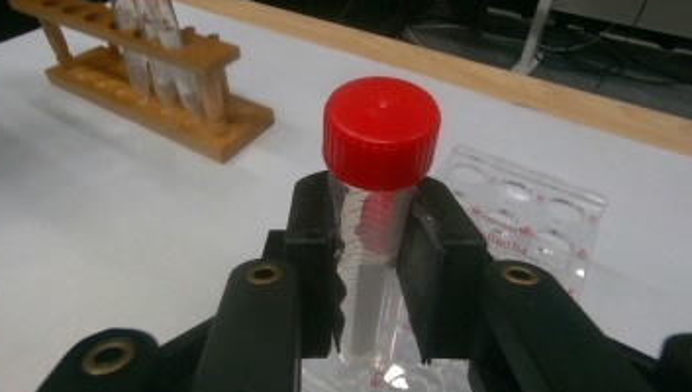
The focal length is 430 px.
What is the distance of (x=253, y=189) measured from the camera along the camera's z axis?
315mm

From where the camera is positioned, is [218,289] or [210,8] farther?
[210,8]

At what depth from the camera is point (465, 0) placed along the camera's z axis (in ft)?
5.542

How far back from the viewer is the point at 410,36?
1900 millimetres

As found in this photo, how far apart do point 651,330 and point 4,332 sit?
0.359 m

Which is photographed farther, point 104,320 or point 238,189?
point 238,189

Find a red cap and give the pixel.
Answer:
[381, 132]

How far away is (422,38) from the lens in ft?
6.171

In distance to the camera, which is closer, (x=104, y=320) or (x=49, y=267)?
(x=104, y=320)

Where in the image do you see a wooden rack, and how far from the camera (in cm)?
[153,77], 33.2 cm

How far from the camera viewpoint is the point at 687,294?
26.0 cm

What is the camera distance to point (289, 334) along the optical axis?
0.057 meters

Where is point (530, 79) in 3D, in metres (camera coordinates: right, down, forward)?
(0.202, -0.128, 0.474)

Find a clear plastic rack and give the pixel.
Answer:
[528,216]

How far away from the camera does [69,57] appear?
15.94 inches

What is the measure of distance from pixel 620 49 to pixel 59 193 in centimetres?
210.5

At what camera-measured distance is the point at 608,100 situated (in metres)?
0.446

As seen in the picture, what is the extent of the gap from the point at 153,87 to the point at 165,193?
11.5 cm

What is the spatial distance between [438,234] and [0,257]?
1.007 feet

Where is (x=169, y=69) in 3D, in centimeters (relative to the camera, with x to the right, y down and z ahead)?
(-13.9, -10.0, 32.6)
